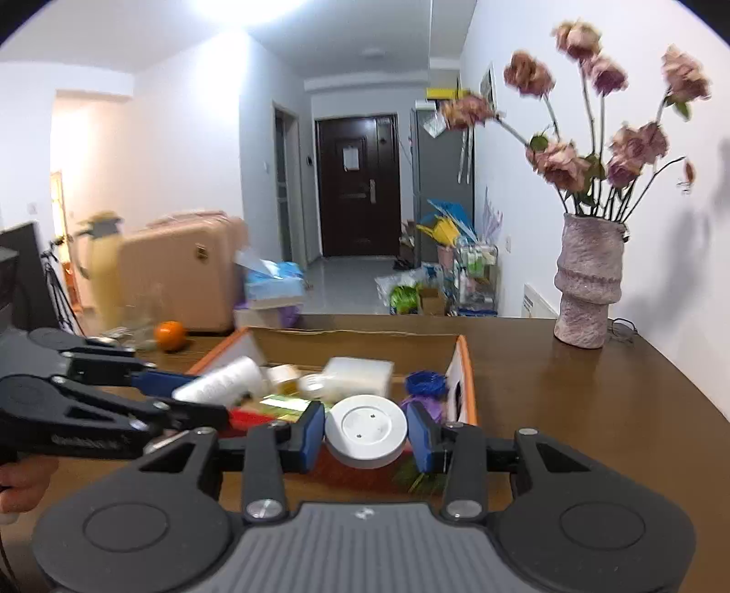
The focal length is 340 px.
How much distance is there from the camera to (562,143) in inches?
13.21

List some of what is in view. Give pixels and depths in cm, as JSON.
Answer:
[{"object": "white round disc", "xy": [367, 431], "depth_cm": 13.6}, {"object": "dark door", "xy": [358, 182], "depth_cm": 450.2}, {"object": "orange", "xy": [169, 335], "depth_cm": 58.3}, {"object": "brown table", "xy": [570, 410], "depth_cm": 38.4}]

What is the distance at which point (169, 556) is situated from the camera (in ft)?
0.124

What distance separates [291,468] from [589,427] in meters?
0.404

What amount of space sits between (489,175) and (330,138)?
9.954ft

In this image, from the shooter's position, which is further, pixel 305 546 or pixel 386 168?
pixel 386 168

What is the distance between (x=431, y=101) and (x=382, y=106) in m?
1.729

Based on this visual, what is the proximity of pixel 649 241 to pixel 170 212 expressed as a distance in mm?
3398

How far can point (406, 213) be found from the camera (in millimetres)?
4582

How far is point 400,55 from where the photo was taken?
117.63 inches

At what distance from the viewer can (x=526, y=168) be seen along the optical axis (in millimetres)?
1378

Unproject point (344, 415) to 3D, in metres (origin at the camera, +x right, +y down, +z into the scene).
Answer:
(-0.009, 0.037, 0.142)

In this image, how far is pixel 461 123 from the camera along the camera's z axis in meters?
0.389

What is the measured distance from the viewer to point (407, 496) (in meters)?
0.285

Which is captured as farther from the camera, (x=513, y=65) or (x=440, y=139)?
(x=440, y=139)

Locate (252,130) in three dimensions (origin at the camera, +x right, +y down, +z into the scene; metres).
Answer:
(-1.047, -1.844, 2.625)

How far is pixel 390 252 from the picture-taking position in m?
4.841

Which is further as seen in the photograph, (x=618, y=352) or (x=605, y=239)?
(x=618, y=352)
